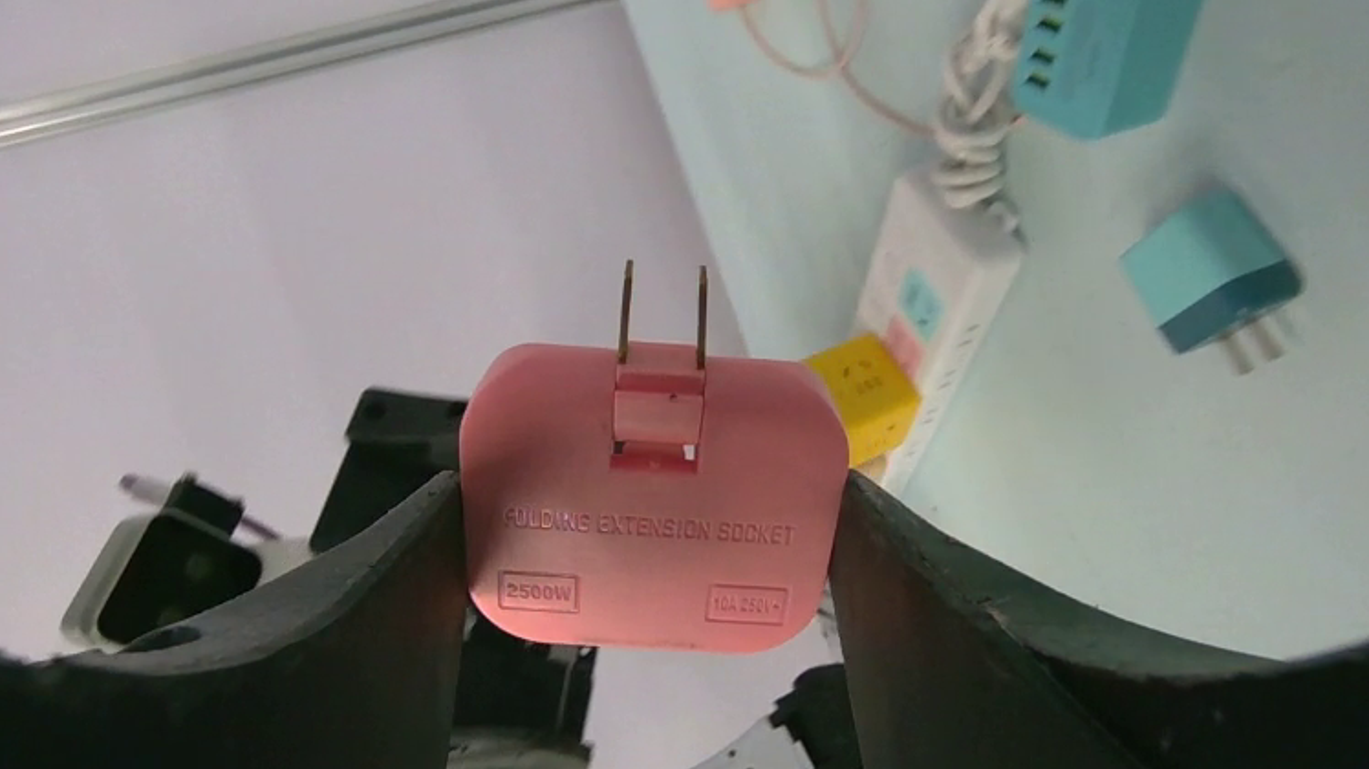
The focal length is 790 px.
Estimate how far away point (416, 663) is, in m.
0.100
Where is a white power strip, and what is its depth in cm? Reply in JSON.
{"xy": [945, 259], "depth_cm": 40.8}
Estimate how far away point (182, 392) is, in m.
0.808
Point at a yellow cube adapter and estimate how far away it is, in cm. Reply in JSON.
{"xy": [875, 396], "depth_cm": 48.0}
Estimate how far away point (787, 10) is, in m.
0.533
